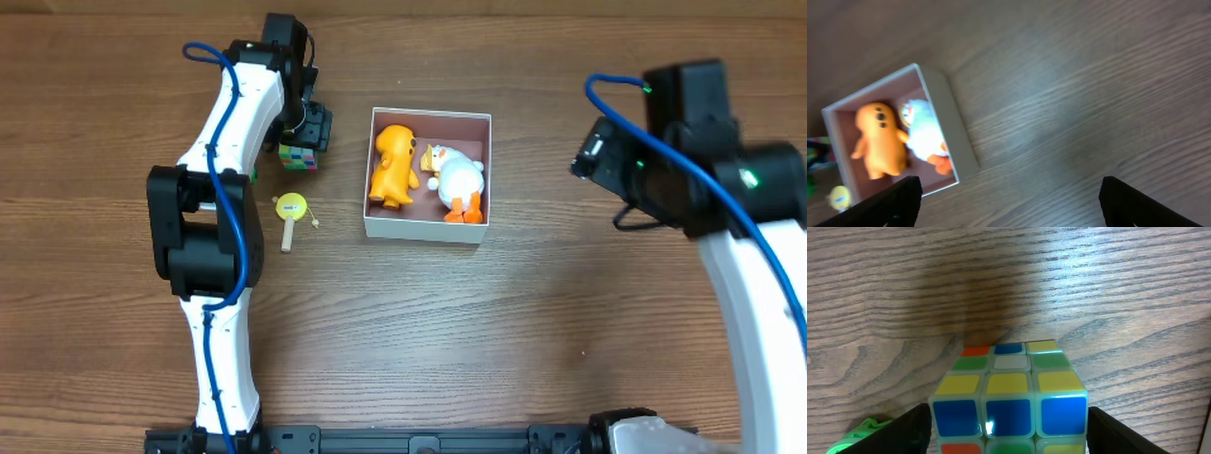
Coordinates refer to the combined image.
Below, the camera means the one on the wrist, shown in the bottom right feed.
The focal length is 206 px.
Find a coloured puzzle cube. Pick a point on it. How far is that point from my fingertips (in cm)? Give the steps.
Where the fingertips would meet: at (1007, 413), depth ≈ 9.5 cm
Coloured puzzle cube: at (1009, 394), depth ≈ 6.9 cm
Ahead = object depth − fingertip depth = 6.9 − 9.5 = -2.6 cm
Right of the fingertips ≈ 0.1 cm
Down from the fingertips ≈ -1.6 cm
Distance = √(ahead² + right² + down²) = √((-2.6)² + 0.1² + (-1.6)²) = 3.1 cm
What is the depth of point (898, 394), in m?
0.138
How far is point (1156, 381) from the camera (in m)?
0.127
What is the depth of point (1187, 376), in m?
0.125
